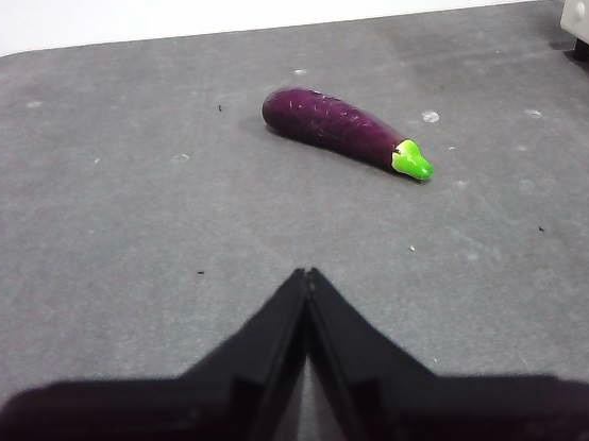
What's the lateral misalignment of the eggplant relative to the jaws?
5 mm right.
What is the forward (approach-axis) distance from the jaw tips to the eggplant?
About 291 mm.
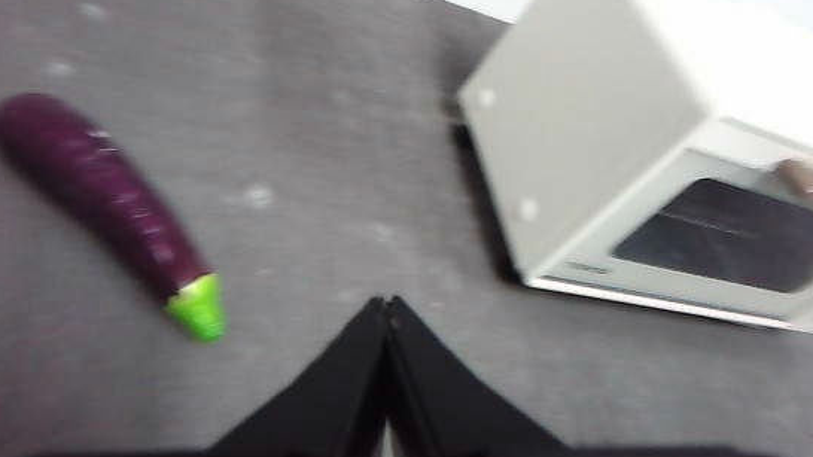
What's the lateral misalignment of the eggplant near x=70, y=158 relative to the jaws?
163 mm left.
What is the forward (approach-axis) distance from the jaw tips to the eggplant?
About 228 mm.
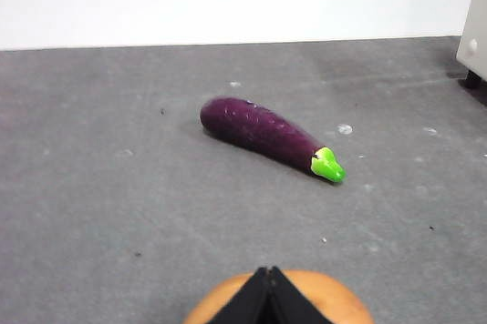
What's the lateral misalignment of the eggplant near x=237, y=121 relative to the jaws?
30 mm left.
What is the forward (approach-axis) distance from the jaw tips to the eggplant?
About 293 mm.
